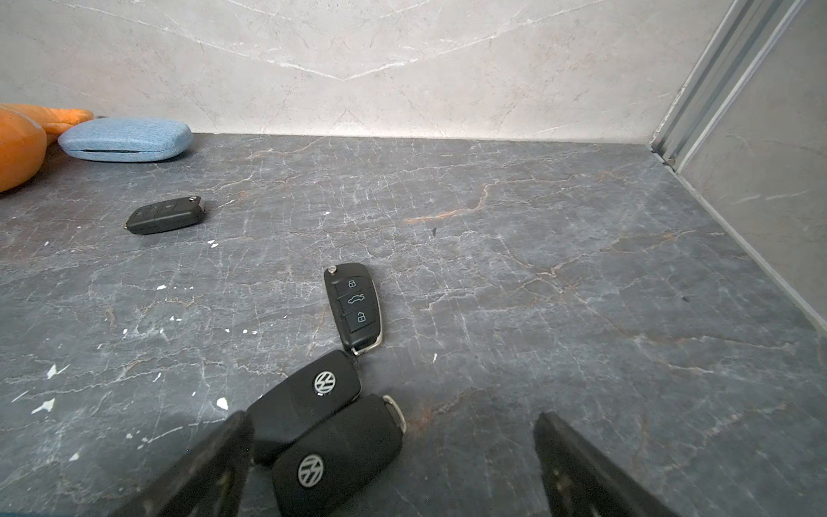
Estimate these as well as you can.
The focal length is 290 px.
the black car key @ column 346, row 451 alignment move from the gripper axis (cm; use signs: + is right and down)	[-2.7, 6.1]
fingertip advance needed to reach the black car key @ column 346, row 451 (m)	0.029
